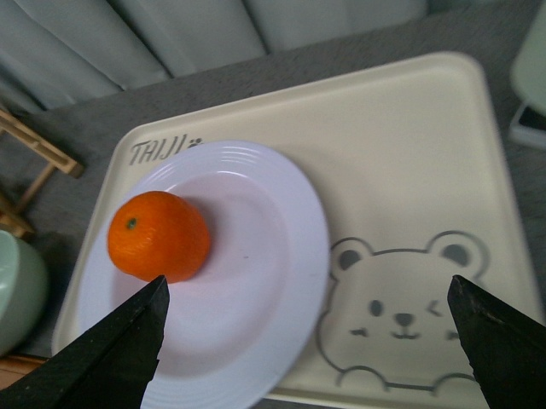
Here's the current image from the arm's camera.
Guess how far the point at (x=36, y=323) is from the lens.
34.4 centimetres
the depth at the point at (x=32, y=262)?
34.0 centimetres
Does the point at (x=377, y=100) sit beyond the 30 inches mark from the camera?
no
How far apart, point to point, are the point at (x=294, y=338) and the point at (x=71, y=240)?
31.5 centimetres
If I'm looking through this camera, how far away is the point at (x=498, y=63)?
26.7 centimetres
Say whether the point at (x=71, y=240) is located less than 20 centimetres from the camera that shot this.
no
